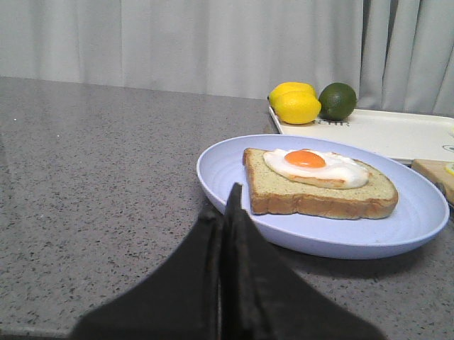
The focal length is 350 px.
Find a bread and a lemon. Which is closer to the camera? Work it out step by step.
Bread: pixel (274, 194), depth: about 30.1 cm
Lemon: pixel (295, 106), depth: about 56.9 cm
Comparison: 30.1 < 56.9
Closer: bread
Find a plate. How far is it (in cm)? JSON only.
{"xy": [420, 216], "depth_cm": 30.9}
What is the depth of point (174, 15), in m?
0.71
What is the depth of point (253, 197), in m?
0.29
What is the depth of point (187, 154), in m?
0.44
